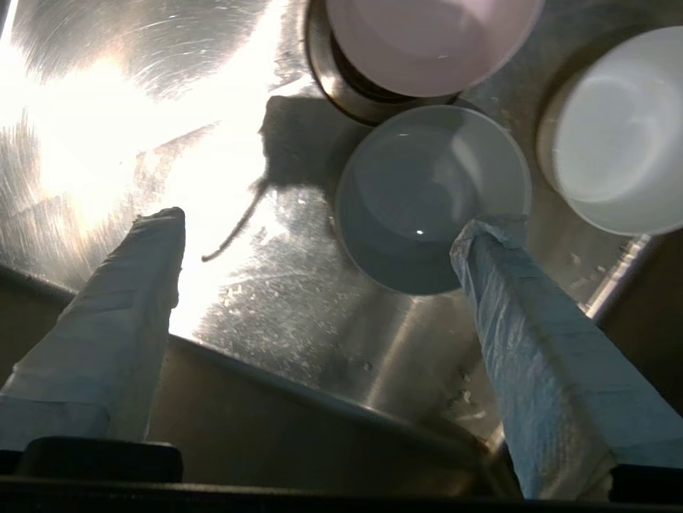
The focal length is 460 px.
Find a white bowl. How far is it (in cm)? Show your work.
Pixel: (644, 134)
Edges: (642, 35), (642, 232)
Apparent size = 232 - 35 = 197 px
True size ~ 12.8 cm
Depth = focal length * true size / apparent size = 460 * 12.8 / 197 = 29.9 cm
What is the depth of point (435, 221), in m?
0.327
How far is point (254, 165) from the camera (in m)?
0.320
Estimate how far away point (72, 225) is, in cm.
33.2
